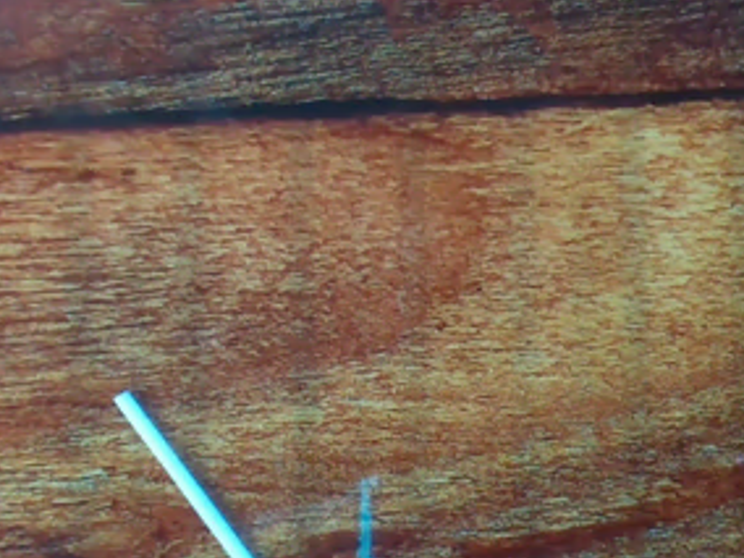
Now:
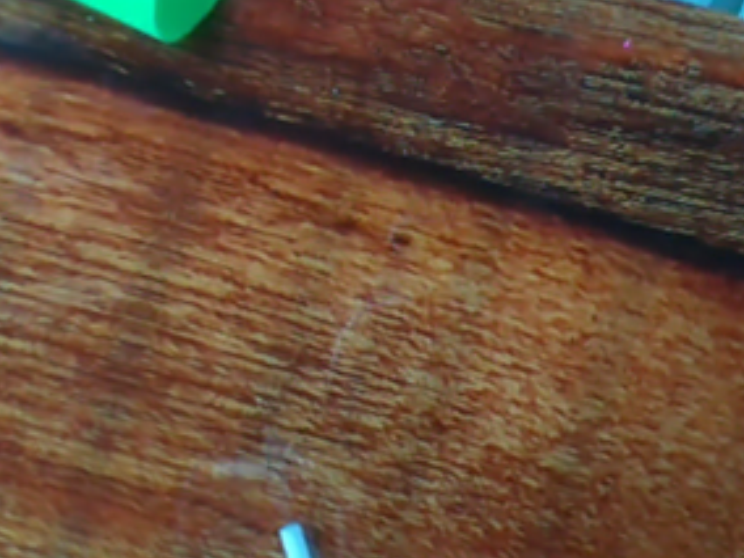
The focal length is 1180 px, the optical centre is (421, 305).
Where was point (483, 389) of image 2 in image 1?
[222, 254]
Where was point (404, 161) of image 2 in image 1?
[110, 117]
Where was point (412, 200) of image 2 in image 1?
[126, 142]
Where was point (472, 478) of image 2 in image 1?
[237, 317]
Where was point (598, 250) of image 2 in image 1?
[266, 131]
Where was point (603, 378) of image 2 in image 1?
[302, 217]
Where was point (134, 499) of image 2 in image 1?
[7, 415]
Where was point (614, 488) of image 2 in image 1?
[336, 289]
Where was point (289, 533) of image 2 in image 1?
[122, 399]
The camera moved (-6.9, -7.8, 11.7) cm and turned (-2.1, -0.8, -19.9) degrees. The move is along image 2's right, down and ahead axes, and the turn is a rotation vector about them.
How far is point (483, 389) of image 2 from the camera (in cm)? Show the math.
Same point in image 1: (222, 254)
Lens distortion: small
Without the rotation = (222, 254) rotated by (2.1, 0.8, 19.9) degrees = (275, 150)
Shift in y = 150 − 389 = -239 px
Pixels from centre = 150 − 305 = -155 px
Depth = (focal length × move down − pixels from centre × move ahead) ÷ shift = (1180 × (-7.8) − (-155) × 11.7) ÷ (-239) = (-9204 − (-1813.5)) ÷ (-239) = -7390.5 ÷ (-239) = 30.9 cm
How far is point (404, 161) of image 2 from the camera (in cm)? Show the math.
Same point in image 1: (110, 117)
Lens distortion: small
Without the rotation = (110, 117) rotated by (2.1, 0.8, 19.9) degrees = (215, -19)
Shift in x = 215 − 404 = -189 px
Pixels from centre = 215 − 421 = -206 px
Depth = (focal length × move right − pixels from centre × move ahead) ÷ shift = (1180 × (-6.9) − (-206) × 11.7) ÷ (-189) = (-8142 − (-2410.2)) ÷ (-189) = -5731.8 ÷ (-189) = 30.3 cm
